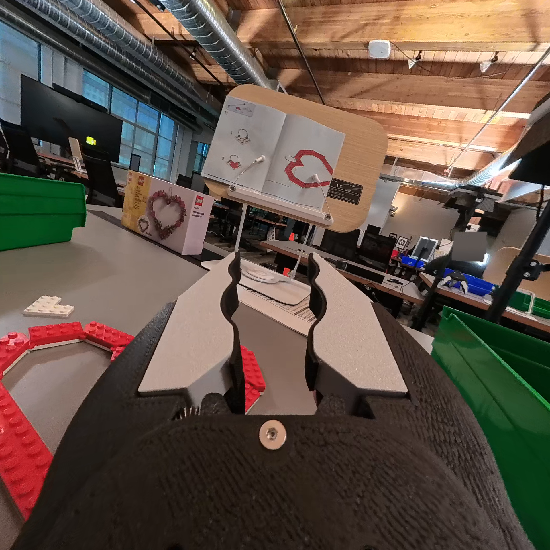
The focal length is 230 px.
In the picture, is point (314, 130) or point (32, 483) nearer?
point (32, 483)

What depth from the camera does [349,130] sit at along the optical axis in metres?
0.462

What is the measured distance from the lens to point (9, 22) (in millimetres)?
3969

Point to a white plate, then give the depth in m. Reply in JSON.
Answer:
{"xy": [49, 306], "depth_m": 0.233}

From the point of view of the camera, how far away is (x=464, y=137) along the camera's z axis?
14.308 ft

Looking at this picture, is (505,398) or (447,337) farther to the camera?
(447,337)

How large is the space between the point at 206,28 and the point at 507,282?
374.0cm

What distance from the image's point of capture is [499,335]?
10.35 inches

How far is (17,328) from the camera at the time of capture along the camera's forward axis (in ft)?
0.644

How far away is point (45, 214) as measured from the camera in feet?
1.132

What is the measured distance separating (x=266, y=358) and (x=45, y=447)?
17.4cm

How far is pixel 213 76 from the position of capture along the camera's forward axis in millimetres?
4585

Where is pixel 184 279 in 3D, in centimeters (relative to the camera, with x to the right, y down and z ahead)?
(-15.5, 0.8, 39.7)

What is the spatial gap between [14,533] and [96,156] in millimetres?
2901

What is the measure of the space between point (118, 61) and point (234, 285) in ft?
22.328

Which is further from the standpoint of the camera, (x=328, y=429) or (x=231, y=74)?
(x=231, y=74)

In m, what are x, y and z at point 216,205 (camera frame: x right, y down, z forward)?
(-1.248, -1.472, 4.890)

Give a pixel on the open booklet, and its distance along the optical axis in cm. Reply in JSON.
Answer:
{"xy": [273, 155], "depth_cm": 46.0}

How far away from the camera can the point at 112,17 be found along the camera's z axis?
139.28 inches
